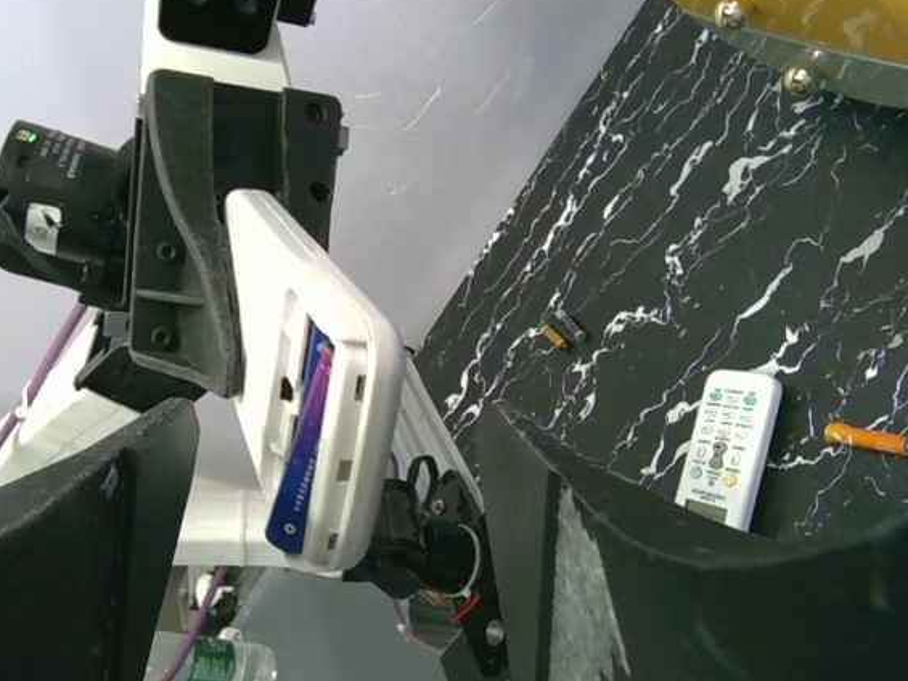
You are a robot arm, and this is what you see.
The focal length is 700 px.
(1) Quick one: depth of the white remote control near <740, 403>? Report lengths in millimeters.
Solution: 452 millimeters.
(2) How far does the hand need to go straight ahead to be even with the orange battery near <838, 434>? Report lengths in millimeters.
Solution: 128 millimeters.
(3) The white remote control near <740, 403>, relative to the gripper: left side or right side?
Solution: Right.
(4) How far do I need to slide sideways to line up with the orange battery near <838, 434>? Report lengths in millimeters.
Solution: 285 millimeters to the right.
